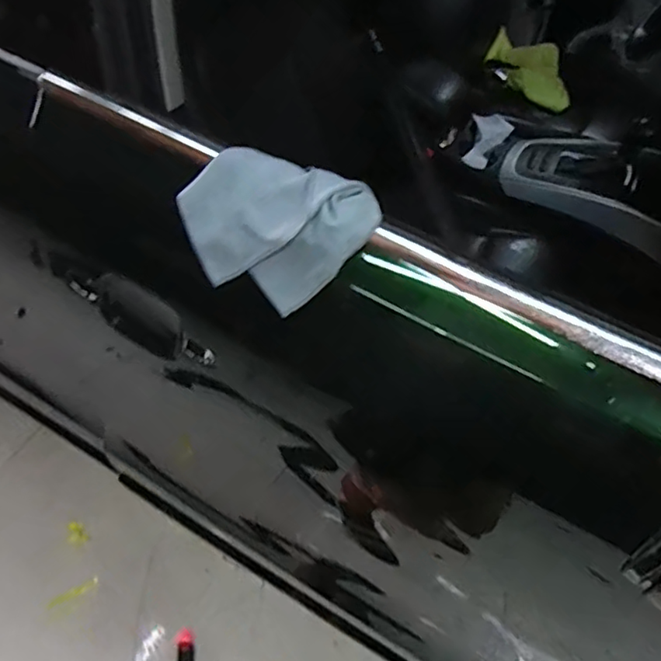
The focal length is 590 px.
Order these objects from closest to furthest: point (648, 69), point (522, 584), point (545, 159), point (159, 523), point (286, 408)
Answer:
point (522, 584) → point (286, 408) → point (545, 159) → point (159, 523) → point (648, 69)

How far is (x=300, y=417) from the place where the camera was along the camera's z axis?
1.10 m

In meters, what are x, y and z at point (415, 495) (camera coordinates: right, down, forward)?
(0.138, 0.267, 1.016)

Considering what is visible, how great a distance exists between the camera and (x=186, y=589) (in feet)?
4.54

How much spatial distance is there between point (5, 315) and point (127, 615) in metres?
0.82

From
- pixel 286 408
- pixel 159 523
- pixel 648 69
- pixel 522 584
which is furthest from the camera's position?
pixel 648 69

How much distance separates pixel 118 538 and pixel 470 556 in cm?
85.0

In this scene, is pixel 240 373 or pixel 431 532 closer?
pixel 431 532

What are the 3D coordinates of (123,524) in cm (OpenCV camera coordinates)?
(-48.6, 44.6, 143.2)

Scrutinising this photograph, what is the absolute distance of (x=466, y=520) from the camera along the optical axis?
0.98 m

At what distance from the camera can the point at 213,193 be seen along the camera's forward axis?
55.4cm

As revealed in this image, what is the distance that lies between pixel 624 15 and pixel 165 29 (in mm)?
1693

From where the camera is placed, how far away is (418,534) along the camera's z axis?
101.1cm

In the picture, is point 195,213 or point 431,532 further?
point 431,532

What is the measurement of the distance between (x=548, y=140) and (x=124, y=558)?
1.36 meters

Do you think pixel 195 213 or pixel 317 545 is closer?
pixel 195 213

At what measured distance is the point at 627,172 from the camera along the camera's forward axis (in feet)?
3.82

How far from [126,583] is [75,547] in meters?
0.15

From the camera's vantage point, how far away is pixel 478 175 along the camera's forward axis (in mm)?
1309

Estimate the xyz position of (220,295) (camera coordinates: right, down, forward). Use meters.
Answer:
(-0.206, -0.068, 1.091)

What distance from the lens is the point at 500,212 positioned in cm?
131.0

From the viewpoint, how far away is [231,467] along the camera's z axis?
3.952ft

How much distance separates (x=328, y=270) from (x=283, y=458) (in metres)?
0.69
